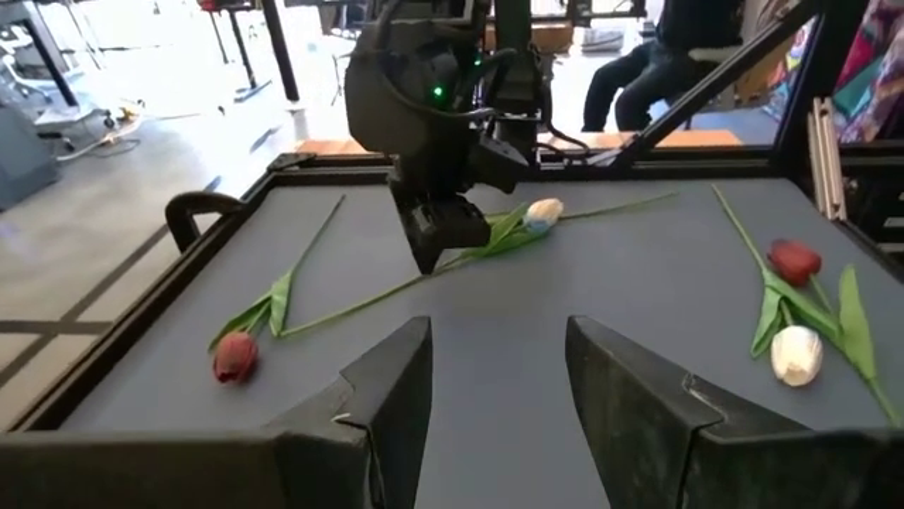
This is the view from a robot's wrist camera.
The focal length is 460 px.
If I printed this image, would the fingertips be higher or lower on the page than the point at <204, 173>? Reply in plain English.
The fingertips are lower in the image.
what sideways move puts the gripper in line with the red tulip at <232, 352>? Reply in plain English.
Maybe 19.8cm left.
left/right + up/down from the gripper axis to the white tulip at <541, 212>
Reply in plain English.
Move the gripper 8.6cm right and 7.5cm down.
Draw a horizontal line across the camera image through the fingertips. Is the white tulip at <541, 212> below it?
No.
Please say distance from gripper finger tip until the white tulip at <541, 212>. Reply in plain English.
43.3cm from the fingertips.
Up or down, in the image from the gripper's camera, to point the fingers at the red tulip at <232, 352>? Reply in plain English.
Needs to go down.
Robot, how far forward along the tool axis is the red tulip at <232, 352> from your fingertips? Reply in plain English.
23.2cm forward.
